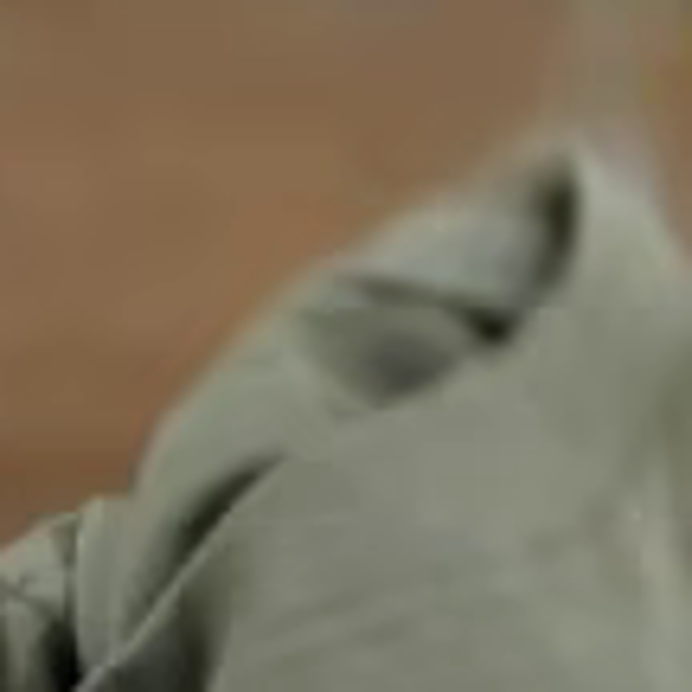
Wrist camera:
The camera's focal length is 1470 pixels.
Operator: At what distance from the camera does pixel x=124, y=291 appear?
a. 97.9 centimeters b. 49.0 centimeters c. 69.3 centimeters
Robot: c. 69.3 centimeters
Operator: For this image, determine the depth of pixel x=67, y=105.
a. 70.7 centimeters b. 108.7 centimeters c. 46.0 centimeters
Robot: a. 70.7 centimeters
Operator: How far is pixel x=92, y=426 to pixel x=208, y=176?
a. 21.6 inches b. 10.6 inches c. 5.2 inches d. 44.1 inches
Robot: c. 5.2 inches
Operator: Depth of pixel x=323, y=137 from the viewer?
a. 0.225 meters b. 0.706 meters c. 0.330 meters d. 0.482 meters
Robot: b. 0.706 meters
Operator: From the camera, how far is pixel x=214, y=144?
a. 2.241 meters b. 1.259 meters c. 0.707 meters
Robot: c. 0.707 meters
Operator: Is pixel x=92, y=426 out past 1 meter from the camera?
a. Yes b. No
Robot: b. No
